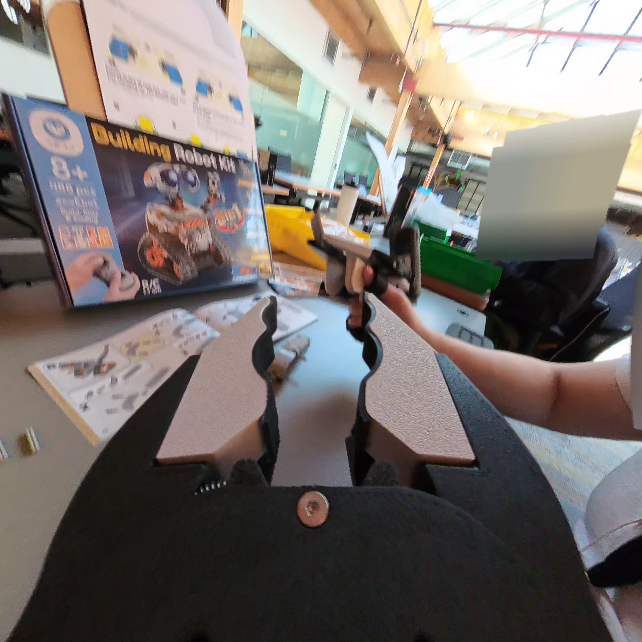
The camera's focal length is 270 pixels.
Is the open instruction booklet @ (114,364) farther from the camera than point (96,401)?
Yes.
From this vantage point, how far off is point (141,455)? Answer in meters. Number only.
0.063
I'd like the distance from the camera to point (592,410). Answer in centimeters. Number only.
34.0
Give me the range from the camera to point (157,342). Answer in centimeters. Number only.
33.0
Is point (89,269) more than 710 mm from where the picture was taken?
No.
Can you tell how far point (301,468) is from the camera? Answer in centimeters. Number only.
25.4
